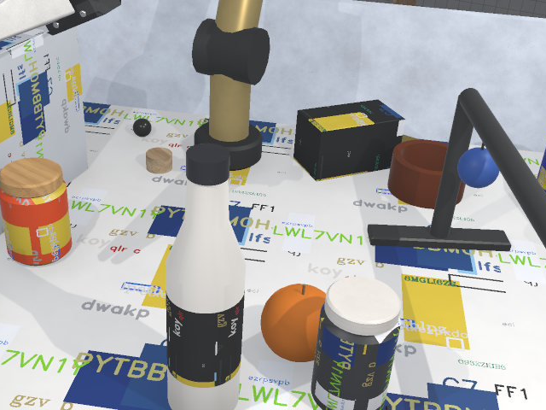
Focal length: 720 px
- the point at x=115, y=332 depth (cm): 67.1
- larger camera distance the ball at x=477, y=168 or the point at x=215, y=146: ball at x=477, y=168
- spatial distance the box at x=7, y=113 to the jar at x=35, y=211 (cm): 12.0
